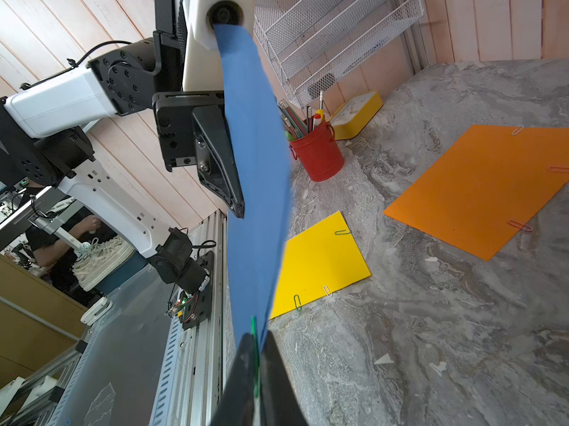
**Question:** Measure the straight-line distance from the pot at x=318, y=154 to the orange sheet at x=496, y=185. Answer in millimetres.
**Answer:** The straight-line distance between the pot at x=318, y=154 and the orange sheet at x=496, y=185 is 305 mm.

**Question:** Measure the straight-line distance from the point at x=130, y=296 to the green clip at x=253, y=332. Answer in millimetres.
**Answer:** The straight-line distance between the point at x=130, y=296 and the green clip at x=253, y=332 is 848 mm.

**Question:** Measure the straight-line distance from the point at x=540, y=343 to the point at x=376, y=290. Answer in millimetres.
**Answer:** The straight-line distance between the point at x=540, y=343 and the point at x=376, y=290 is 143 mm.

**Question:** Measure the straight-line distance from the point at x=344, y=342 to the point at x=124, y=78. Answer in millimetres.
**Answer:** The straight-line distance between the point at x=344, y=342 and the point at x=124, y=78 is 382 mm.

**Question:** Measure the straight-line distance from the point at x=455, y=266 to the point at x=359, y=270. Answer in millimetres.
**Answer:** The straight-line distance between the point at x=455, y=266 and the point at x=359, y=270 is 113 mm.

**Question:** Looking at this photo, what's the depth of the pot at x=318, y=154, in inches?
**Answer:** The pot at x=318, y=154 appears at a camera distance of 22 in.

